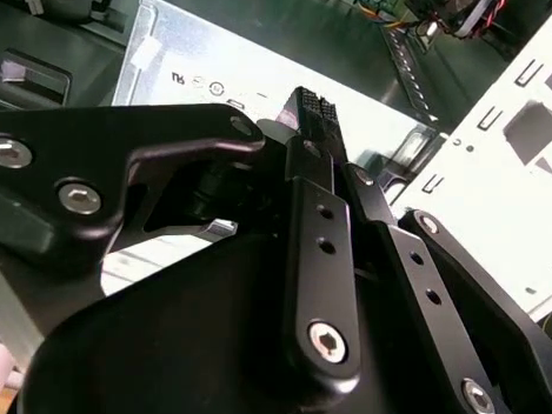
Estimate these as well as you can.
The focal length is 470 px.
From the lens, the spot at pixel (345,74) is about 213 millimetres away.
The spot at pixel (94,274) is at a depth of 80 millimetres.
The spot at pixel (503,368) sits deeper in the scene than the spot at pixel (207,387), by 37 millimetres.
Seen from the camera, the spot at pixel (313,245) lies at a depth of 88 millimetres.
